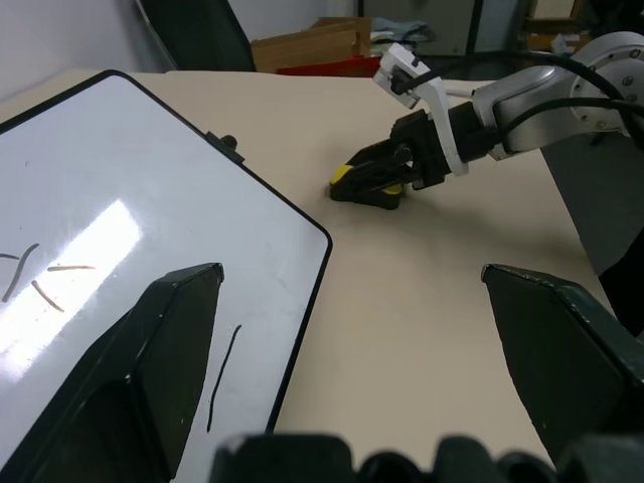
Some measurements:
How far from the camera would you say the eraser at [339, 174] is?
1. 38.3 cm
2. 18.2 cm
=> 1.
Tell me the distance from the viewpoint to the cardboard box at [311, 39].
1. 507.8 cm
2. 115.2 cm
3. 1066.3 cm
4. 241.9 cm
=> 2.
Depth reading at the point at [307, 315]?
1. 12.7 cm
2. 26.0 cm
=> 2.
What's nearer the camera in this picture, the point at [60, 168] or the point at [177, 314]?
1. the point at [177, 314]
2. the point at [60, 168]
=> 1.
